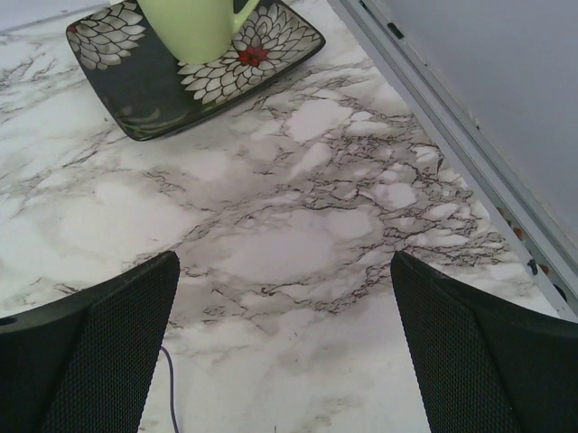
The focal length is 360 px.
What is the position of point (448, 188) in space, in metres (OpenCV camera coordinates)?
(0.117, -0.023, 0.262)

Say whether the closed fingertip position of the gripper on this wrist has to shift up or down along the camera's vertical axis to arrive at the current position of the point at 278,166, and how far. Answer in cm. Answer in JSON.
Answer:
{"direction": "up", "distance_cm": 5.9}

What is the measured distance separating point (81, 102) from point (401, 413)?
367mm

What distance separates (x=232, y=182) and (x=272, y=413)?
163mm

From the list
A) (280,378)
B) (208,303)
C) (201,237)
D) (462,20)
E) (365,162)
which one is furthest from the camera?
(462,20)

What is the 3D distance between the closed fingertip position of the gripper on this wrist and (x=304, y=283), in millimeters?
91

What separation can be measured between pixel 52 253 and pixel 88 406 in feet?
0.709

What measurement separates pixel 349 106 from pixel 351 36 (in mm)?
97

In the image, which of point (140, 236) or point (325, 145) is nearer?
point (140, 236)

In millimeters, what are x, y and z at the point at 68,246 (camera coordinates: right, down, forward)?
(-165, 21, 260)

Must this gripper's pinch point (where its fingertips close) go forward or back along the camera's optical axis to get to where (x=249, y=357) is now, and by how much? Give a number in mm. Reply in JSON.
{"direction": "forward", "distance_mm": 66}

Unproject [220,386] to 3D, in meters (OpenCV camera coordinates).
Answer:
(-0.041, 0.099, 0.208)

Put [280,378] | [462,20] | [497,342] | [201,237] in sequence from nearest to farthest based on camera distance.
[497,342], [280,378], [201,237], [462,20]

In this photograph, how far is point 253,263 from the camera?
0.800 feet

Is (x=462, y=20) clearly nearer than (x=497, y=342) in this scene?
No

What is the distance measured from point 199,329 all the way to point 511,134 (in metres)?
0.303

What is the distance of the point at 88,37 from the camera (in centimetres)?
34.8

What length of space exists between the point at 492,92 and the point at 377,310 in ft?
0.766

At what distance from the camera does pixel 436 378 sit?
10.7cm

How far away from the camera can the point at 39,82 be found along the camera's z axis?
1.154ft

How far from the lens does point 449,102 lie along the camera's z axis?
1.166 feet

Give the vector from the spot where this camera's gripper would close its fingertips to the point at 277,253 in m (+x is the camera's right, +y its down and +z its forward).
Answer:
(-0.004, 0.006, 0.098)

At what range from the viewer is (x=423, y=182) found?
10.48 inches

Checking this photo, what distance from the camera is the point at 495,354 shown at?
7.7cm

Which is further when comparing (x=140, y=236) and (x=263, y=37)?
(x=263, y=37)

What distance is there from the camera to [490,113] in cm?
32.5

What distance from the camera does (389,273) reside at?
23.4 centimetres
